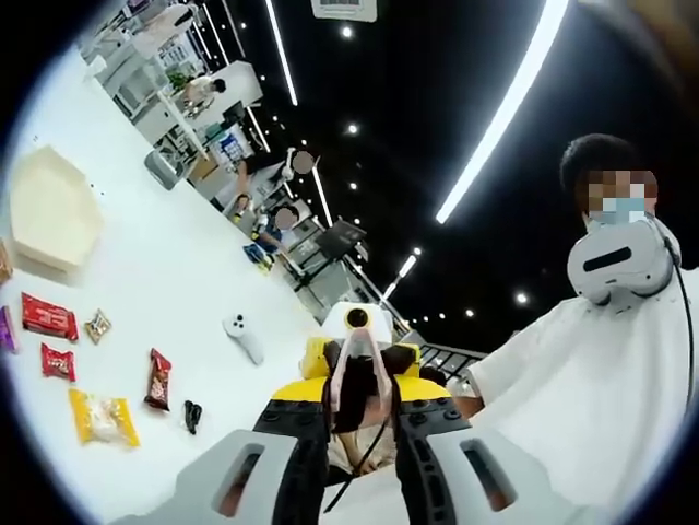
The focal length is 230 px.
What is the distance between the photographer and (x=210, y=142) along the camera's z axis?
281.1cm

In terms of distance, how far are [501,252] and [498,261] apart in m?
0.220

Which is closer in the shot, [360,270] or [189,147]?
[189,147]

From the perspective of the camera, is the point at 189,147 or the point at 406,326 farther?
the point at 406,326

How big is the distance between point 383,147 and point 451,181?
125.3cm

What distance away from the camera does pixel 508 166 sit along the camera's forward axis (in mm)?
1838

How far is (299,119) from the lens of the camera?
4.309 metres

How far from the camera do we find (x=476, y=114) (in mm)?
1688

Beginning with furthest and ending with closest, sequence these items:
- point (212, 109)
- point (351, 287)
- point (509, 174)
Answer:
point (351, 287) → point (212, 109) → point (509, 174)

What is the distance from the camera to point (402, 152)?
3049 mm

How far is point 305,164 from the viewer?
1.564 meters

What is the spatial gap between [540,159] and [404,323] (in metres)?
5.612

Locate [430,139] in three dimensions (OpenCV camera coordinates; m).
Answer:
(0.938, -1.617, 2.460)

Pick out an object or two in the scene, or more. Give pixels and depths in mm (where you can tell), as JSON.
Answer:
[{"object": "white table", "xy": [186, 273], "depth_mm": 436}, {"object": "white garment", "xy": [590, 382]}, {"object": "dark red bar", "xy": [158, 380]}, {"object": "beige hexagonal container", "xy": [50, 213]}, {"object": "red packet", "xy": [50, 315]}, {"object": "yellow bag", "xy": [102, 418]}]

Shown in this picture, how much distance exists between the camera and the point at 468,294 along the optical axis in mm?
4001

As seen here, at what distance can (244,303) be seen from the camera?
67.6 centimetres

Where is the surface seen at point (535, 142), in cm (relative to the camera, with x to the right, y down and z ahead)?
(162.0, -113.6, 136.9)

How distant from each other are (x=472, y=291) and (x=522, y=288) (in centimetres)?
115.7
